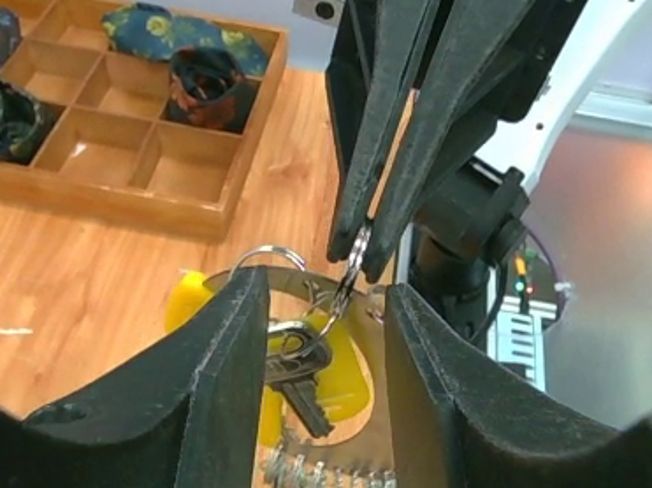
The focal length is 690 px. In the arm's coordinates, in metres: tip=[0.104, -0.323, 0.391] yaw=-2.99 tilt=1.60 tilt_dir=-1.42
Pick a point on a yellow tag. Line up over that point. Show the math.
Yellow tag: at (340, 380)
Where the gripper would land: (316, 348)
Gap right in the picture ≈ 0.007 m
Gap up in the picture ≈ 0.000 m
Picture right, in the arm's axes = (cos(yaw), sin(yaw)) = (cos(-2.99), sin(-2.99)) = (-0.989, -0.151)
Picture up, in the arm's axes = (-sin(yaw), cos(yaw)) = (0.151, -0.989)
Move = gap right · picture right + gap up · picture up = 0.007 · (-0.989, -0.151) + 0.000 · (0.151, -0.989) = (-0.007, -0.001) m
Target = tip + move = (0.104, -0.323) + (-0.007, -0.001) = (0.097, -0.324) m
Length of the move = √((-0.007)² + (-0.001)²) = 0.007 m
Already lined up (within 0.02 m)? 0.007 < 0.02, so yes
